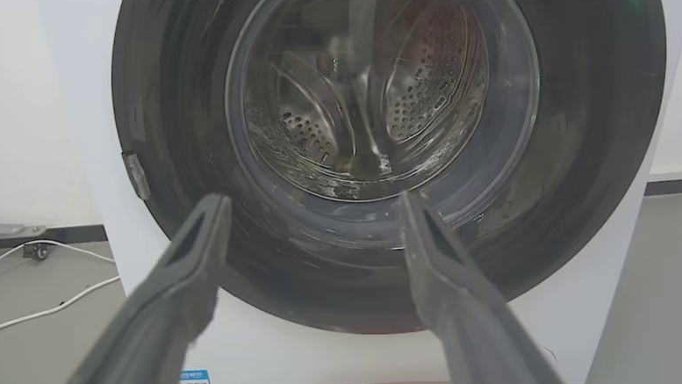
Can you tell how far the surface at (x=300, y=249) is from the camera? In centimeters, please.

46.9 cm

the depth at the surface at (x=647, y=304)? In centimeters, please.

85.1 cm

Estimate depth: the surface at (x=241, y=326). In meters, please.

0.542 m

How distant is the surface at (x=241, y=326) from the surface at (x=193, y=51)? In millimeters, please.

338 mm

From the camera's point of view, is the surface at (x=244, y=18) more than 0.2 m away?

yes

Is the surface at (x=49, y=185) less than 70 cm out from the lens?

no

